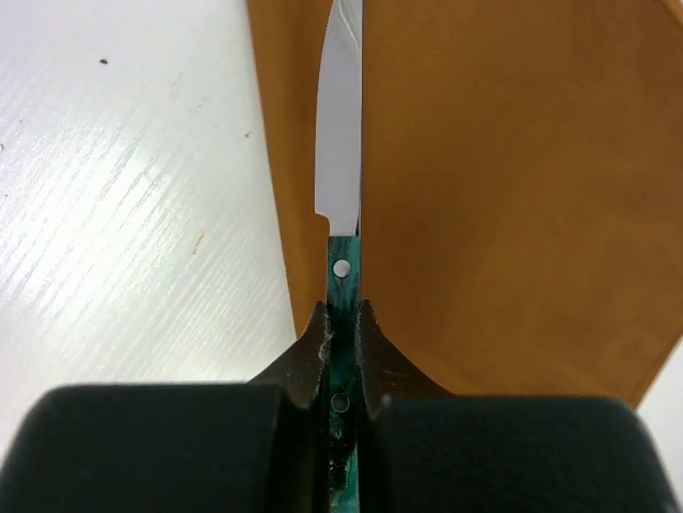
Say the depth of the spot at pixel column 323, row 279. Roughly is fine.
Approx. 20 centimetres.
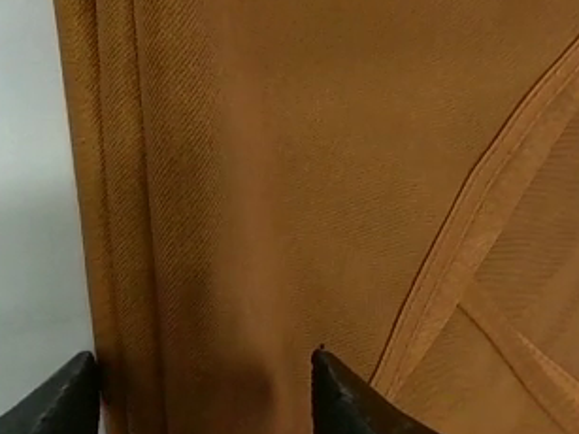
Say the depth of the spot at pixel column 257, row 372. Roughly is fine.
Approx. 15 centimetres.
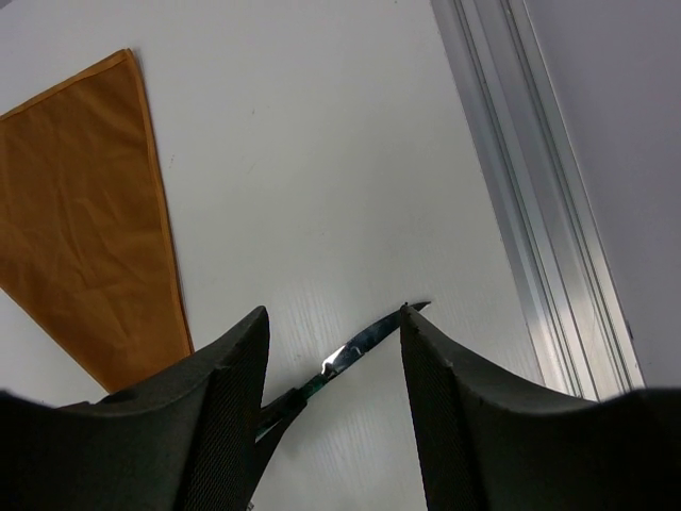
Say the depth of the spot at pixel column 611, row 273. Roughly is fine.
Approx. 30 centimetres.
